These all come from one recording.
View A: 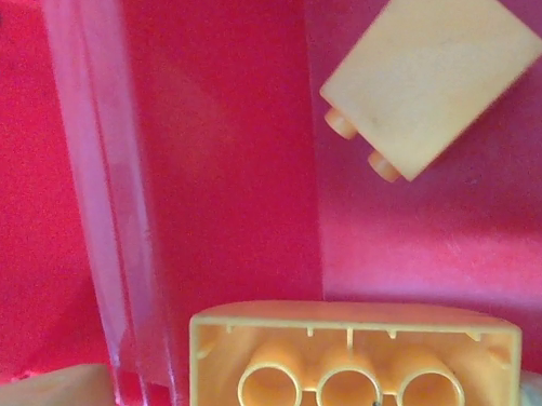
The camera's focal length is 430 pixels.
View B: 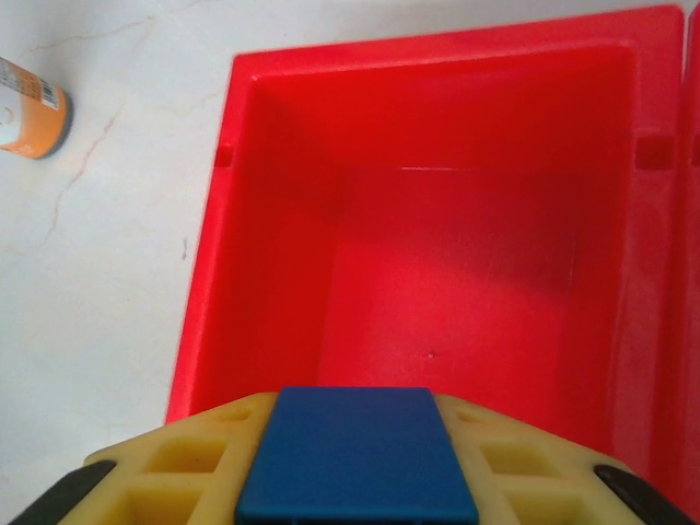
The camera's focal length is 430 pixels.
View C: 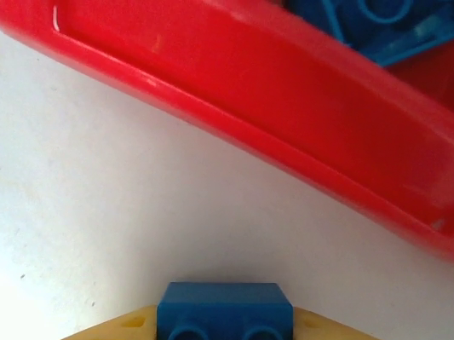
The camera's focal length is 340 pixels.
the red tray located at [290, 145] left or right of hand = right
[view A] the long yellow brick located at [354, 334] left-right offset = 0.010 meters to the right
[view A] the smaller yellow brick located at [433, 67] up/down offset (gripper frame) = 0.064 meters up
